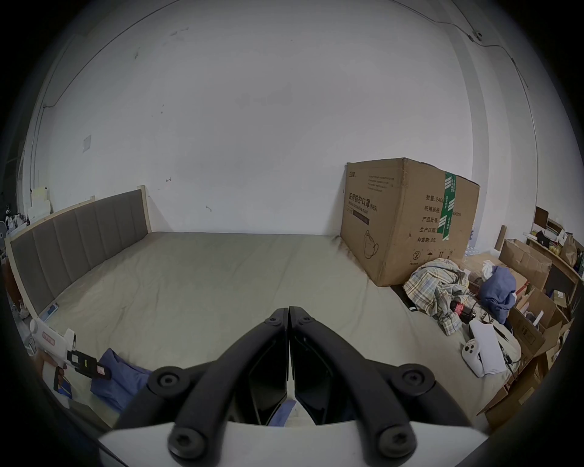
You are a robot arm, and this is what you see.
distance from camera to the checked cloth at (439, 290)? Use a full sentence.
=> The checked cloth at (439, 290) is at a depth of 441 mm.
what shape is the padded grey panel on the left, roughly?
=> It's a long, low panel, roughly rectangular, with vertical ribbed sections.
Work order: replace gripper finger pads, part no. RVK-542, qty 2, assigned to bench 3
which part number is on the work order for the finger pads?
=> The part number is RVK-542.
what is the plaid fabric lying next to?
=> The plaid fabric is next to the large cardboard box, near its lower right side.
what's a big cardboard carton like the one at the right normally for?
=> It's normally used for packing and shipping goods.
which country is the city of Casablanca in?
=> Morocco
